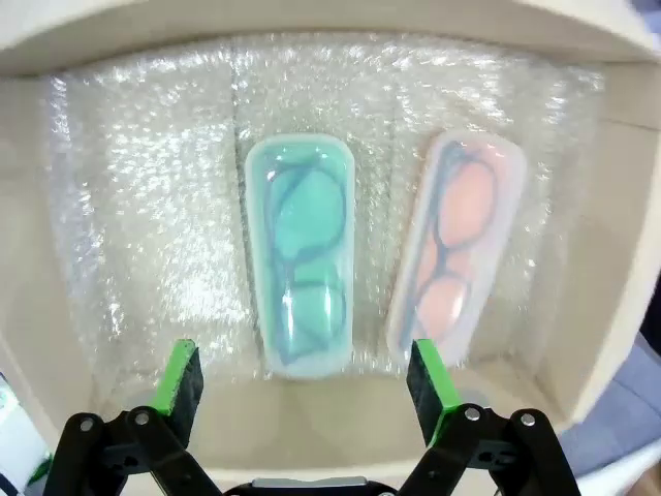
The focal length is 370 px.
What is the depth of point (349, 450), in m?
0.22
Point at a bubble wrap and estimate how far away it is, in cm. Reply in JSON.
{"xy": [135, 207], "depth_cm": 21.8}
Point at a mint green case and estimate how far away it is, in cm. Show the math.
Pixel: (301, 255)
Edges: (251, 256), (352, 256)
Span in the image = 352 − 251 = 101 px
True span ≈ 6.3 cm
Distance = focal length × true span / span in the image = 370 × 6.3 / 101 = 23.1 cm
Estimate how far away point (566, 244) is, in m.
0.22
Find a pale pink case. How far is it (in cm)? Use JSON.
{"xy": [458, 249], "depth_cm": 22.3}
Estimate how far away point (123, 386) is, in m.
0.26
